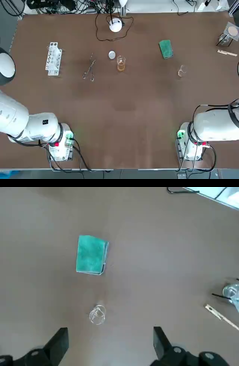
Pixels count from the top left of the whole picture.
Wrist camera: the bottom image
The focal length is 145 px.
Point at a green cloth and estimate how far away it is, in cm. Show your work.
Position in the image: (92, 254)
Edges: (89, 273), (94, 236)
Apparent span = sqrt((94 - 89)^2 + (273 - 236)^2) = 37 px
Physical span ≈ 14.8 cm
Depth = focal length * physical span / apparent span = 145 * 14.8 / 37 = 58.0 cm
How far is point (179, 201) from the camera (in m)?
0.564
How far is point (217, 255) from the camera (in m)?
0.587
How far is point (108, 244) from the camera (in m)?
0.585
